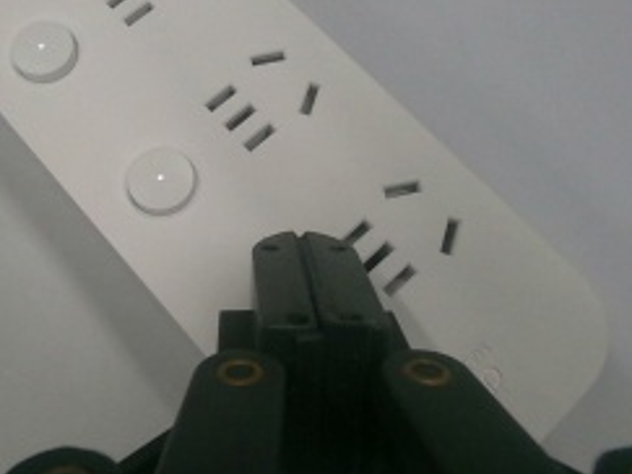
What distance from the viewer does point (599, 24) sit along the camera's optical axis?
0.178 meters

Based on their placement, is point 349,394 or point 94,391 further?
point 94,391

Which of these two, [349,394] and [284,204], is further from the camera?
[284,204]

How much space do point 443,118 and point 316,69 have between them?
5.1 centimetres

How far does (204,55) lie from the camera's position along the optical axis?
12.6 cm

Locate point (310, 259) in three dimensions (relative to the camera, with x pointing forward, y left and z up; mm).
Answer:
(91, 1, -4)

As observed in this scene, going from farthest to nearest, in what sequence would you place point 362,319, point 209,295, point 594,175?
point 594,175, point 209,295, point 362,319

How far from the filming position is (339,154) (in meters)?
0.123

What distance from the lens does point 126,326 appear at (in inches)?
5.46

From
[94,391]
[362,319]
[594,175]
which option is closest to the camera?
[362,319]

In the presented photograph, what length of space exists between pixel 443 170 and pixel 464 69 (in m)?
0.058

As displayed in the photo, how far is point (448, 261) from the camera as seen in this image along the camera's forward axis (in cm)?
11.9

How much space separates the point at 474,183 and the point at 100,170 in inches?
3.13

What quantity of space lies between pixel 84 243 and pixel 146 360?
0.035m

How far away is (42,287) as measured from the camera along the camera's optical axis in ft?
0.455

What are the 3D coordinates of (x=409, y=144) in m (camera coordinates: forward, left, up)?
(0.125, -0.019, 0.020)

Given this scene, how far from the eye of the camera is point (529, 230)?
122 mm

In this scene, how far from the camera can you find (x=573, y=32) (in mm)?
176

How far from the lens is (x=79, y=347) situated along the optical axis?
13.6cm

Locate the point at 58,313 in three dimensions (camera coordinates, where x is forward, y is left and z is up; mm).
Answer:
(137, 66, -20)

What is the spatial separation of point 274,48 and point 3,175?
0.082m

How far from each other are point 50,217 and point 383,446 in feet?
0.365

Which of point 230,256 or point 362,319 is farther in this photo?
point 230,256
